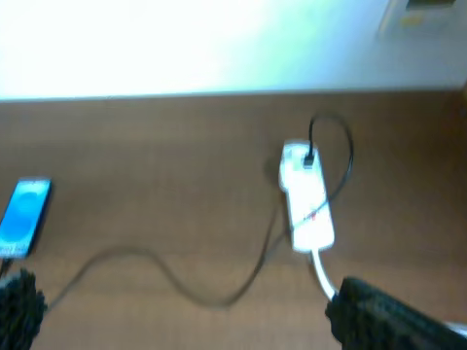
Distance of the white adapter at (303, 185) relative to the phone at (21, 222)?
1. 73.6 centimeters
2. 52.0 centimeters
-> 2.
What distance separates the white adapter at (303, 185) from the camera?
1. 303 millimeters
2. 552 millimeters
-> 2.
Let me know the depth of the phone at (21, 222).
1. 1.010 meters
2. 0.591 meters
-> 2.
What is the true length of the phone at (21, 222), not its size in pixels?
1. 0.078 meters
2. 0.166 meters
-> 2.
